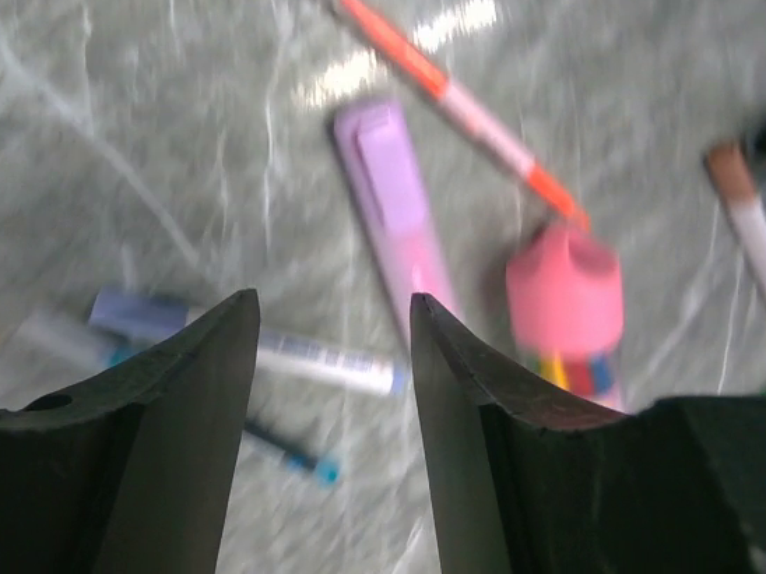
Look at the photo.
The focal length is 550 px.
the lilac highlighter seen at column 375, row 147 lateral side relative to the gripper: right
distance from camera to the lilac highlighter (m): 0.179
